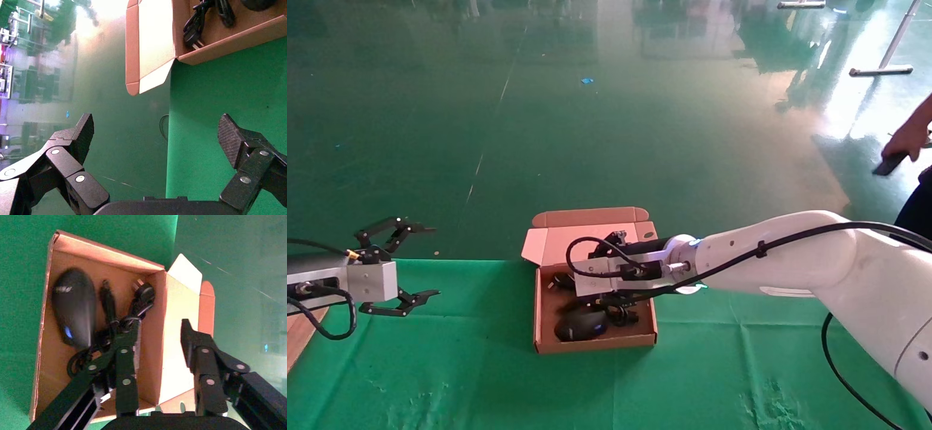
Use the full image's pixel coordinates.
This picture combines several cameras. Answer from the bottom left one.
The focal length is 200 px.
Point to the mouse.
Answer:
[74,306]

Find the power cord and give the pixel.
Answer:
[131,315]

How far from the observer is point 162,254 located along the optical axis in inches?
15.51

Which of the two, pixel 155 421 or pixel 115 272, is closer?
pixel 155 421

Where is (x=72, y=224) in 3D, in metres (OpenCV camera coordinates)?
(-0.105, -0.147, 0.295)

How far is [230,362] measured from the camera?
4.21 inches

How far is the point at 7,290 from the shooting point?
24.5 cm

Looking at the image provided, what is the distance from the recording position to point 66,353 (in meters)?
0.279

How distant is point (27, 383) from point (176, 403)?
239 millimetres

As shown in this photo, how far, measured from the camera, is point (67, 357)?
279 mm

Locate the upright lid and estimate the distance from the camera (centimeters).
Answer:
[171,331], 34.7 centimeters

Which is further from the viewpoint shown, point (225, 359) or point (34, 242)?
point (34, 242)

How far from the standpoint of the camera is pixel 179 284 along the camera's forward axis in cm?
35.7

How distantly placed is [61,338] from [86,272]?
98mm

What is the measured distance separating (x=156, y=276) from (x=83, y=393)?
0.266 metres

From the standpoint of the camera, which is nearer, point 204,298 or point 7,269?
point 7,269

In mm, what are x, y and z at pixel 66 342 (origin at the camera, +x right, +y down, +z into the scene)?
(-105, 28, 273)

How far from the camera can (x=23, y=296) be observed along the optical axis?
25.5 cm

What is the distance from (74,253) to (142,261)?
0.097m

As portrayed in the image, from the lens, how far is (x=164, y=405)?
0.326 metres
